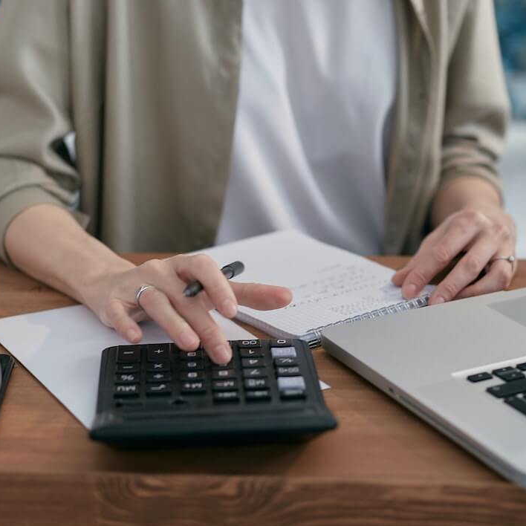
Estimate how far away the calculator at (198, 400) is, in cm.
55.0
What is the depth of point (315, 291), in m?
0.825
